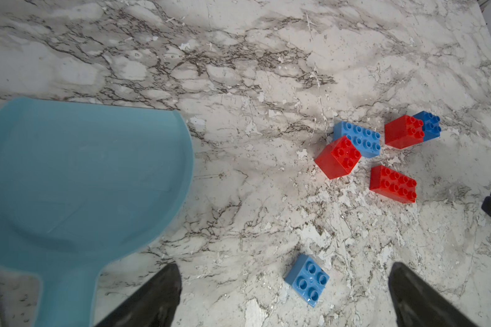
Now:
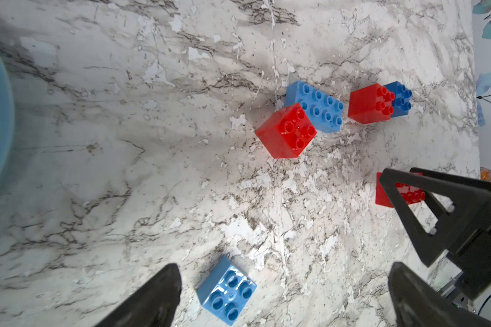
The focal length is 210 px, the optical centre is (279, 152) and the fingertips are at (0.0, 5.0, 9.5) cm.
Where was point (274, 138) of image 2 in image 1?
[328, 164]
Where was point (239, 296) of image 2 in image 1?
[317, 283]
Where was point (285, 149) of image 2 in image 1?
[339, 169]
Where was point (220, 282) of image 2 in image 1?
[302, 269]
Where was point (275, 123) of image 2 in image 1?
[328, 153]
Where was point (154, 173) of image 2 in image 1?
[253, 191]
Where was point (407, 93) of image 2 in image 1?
[435, 119]
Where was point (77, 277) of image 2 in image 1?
[215, 258]
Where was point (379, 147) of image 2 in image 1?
[419, 167]
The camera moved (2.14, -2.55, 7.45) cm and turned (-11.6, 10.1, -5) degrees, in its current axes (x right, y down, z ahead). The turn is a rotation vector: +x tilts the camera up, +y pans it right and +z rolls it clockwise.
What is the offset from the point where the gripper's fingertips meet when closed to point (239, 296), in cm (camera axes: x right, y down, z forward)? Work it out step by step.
Match in image 1: (317, 283)
Lens distortion: small
Corrected for the turn = (317, 283) rotated by (11.6, -10.1, 5) degrees = (269, 230)
Disparity in y = 230 - 296 = -66 px
Pixels from centre = 230 - 152 = 78 px
Depth = (focal length * move down - pixels from centre * move ahead) / disparity = (210 * (-2.55) - 78 * 7.45) / (-66) = (-535.5 - 581.1) / (-66) = -1116.6 / (-66) = 16.9 cm
Right of the camera: about -3.3 cm
Down from the camera: about 10.8 cm
From the fingertips = (right, down, depth) - fingertips = (-3.3, 10.8, 16.9) - (0.0, 5.0, 9.5) = (-3.3, 5.8, 7.4) cm
Would closing now pinch that exact spot? no
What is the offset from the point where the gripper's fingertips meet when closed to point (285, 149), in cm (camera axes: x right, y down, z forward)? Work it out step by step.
Match in image 1: (339, 169)
Lens distortion: small, but non-square pixels can throw off triangulation
Estimated depth: about 17.8 cm
Right of the camera = (x - centre x) * depth / focal length = (285 - 279) * 17.8 / 210 = 0.5 cm
Down from the camera = (y - centre y) * depth / focal length = (149 - 152) * 17.8 / 210 = -0.3 cm
From the fingertips = (right, down, depth) - fingertips = (0.5, -0.3, 17.8) - (0.0, 5.0, 9.5) = (0.5, -5.3, 8.3) cm
Would closing now pinch that exact spot? no
